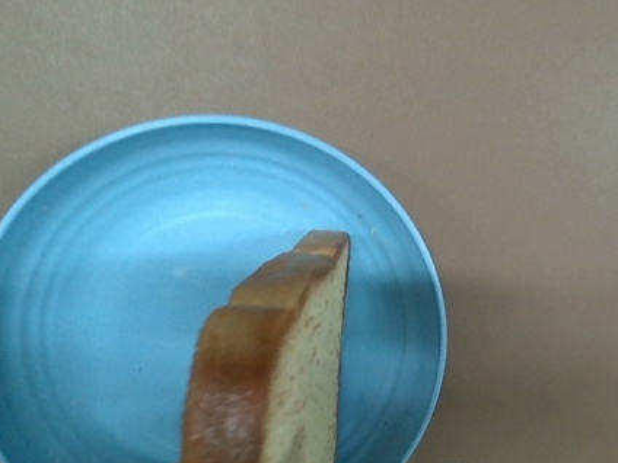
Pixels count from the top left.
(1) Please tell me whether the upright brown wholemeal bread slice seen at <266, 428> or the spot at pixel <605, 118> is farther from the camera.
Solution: The spot at pixel <605, 118>.
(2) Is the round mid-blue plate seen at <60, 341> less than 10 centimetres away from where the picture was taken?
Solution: No.
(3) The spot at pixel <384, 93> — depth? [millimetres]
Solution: 261 millimetres.
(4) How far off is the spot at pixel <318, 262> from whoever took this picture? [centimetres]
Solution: 17.1 centimetres.
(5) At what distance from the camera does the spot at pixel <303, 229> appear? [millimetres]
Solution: 258 millimetres.
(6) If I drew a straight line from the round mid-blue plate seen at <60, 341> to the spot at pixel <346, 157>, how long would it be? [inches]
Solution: 5.8 inches.
